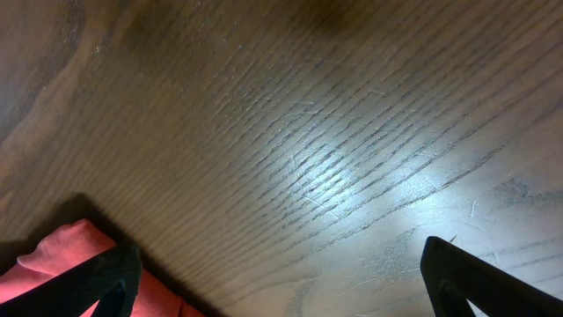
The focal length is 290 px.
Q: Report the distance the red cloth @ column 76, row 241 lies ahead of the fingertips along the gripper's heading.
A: about 7.6 cm
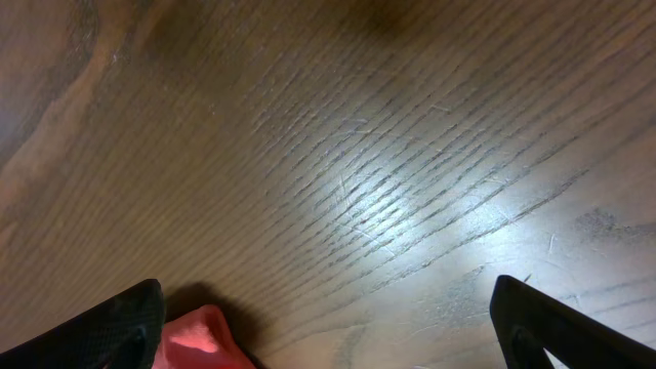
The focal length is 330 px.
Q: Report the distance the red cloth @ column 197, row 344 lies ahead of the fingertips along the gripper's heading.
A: about 6.8 cm
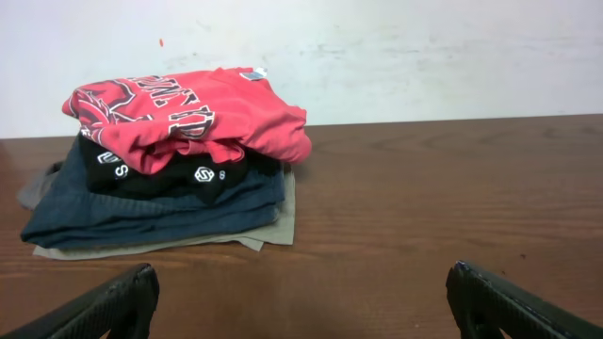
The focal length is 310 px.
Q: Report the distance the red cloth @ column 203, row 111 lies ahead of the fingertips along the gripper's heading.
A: about 23.6 cm
